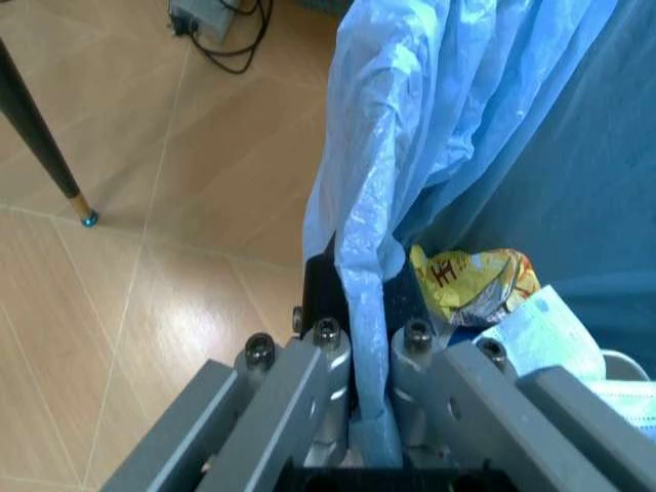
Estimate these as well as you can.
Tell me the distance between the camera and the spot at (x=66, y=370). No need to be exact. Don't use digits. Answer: sixty-nine centimetres
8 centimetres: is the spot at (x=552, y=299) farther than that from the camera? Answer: yes
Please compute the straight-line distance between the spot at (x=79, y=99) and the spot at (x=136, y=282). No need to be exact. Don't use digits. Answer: thirty-nine centimetres
